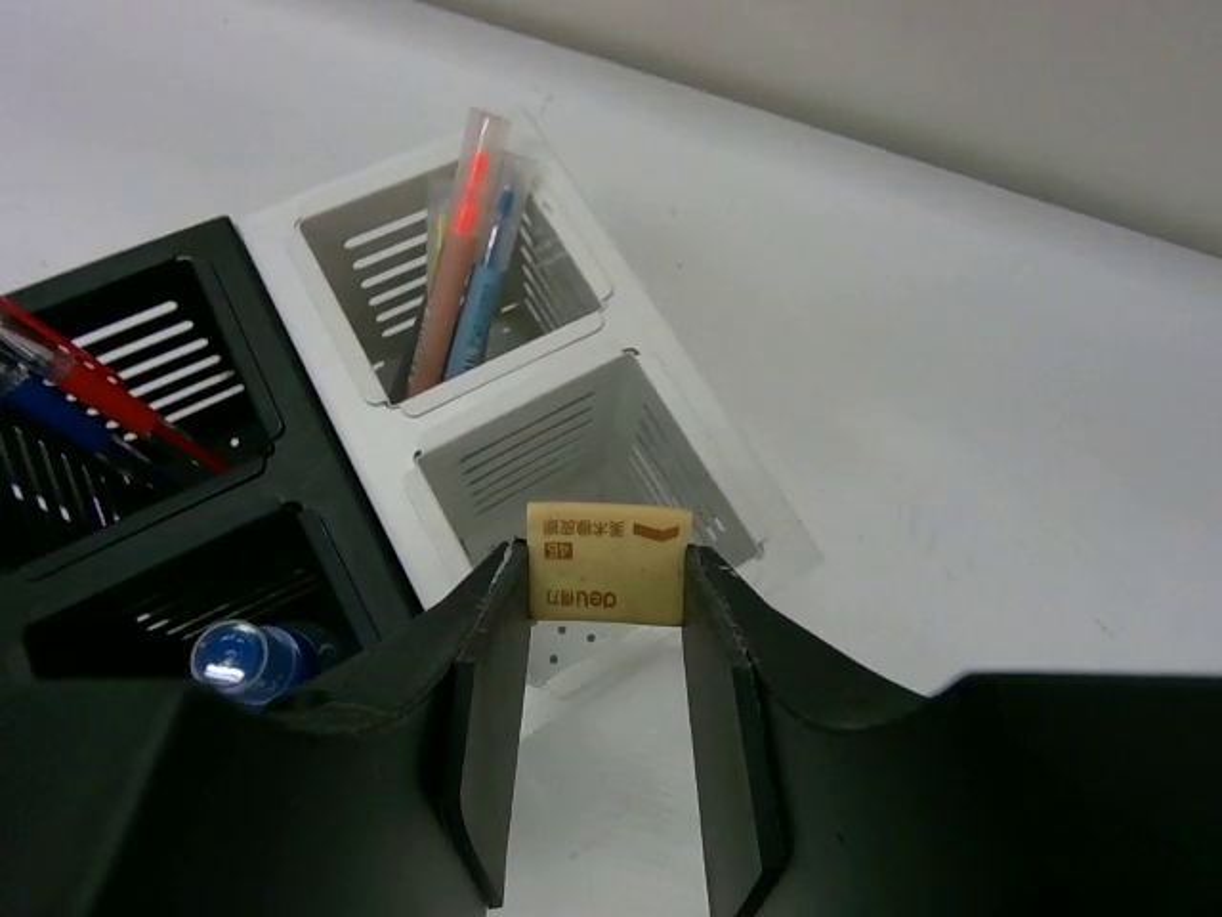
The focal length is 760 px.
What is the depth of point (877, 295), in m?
0.405
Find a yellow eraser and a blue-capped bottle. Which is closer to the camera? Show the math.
Yellow eraser: at (604, 558), depth: about 14.1 cm
Blue-capped bottle: at (252, 663), depth: about 17.2 cm
Compare the depths: 14.1 < 17.2
Closer: yellow eraser
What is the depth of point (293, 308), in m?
0.233
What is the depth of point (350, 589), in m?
0.206
